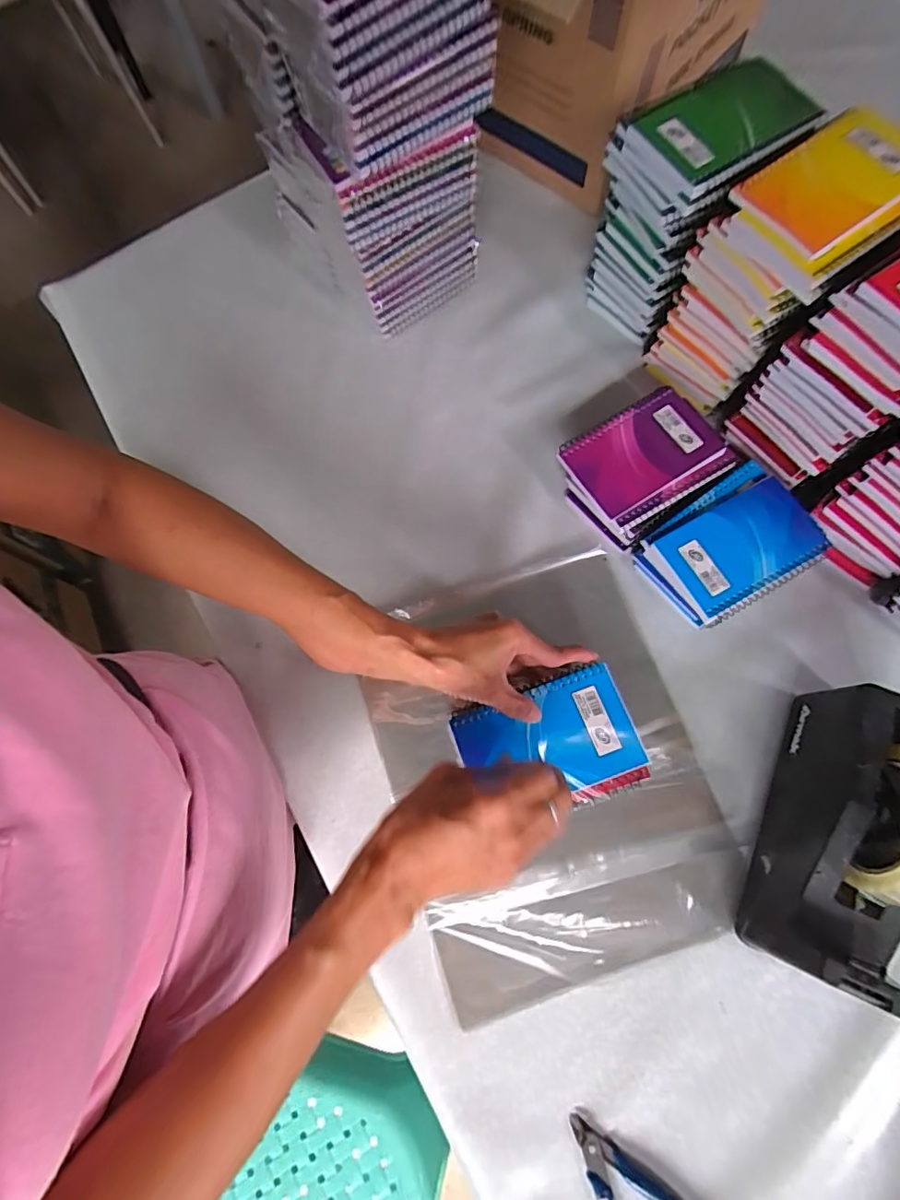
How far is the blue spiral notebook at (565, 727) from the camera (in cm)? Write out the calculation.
Opposite edges: (451, 732), (637, 732)
Physical size ~ 14.3 cm
Size in the image = 637 - 451 = 186 px
Focal length ~ 530 px
Distance from the camera = focal length * physical size / size in the image = 530 * 14.3 / 186 = 40.7 cm
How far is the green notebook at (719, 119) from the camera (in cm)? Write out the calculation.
Opposite edges: (640, 175), (789, 79)
Physical size ~ 14.0 cm
Size in the image = sqrt((789 - 640)**2 + (175 - 79)**2) = 177 px
Distance from the camera = focal length * physical size / size in the image = 530 * 14.0 / 177 = 41.9 cm
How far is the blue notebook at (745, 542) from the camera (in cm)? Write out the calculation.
Opposite edges: (671, 594), (806, 510)
Physical size ~ 14.2 cm
Size in the image = sqrt((806 - 671)**2 + (594 - 510)**2) = 159 px
Distance from the camera = focal length * physical size / size in the image = 530 * 14.2 / 159 = 47.3 cm
